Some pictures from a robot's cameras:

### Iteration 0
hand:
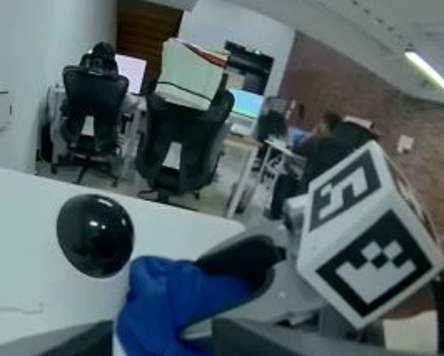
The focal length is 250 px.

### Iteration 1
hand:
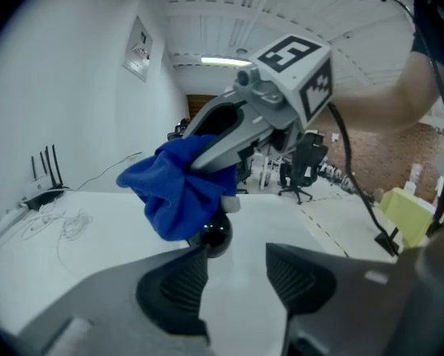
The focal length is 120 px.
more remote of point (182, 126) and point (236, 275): Point (182, 126).
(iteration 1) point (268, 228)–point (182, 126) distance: 1.84 m.
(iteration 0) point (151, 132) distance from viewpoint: 1.50 m.
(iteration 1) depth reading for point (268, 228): 0.26 m.
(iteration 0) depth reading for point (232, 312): 0.17 m.
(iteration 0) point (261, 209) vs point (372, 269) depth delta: 2.63 m.
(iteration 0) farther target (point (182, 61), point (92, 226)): Point (182, 61).
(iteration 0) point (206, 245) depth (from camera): 0.37 m.
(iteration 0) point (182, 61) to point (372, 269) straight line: 1.29 m.
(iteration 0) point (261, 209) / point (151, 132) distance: 1.64 m.
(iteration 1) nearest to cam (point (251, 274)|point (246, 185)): Point (251, 274).
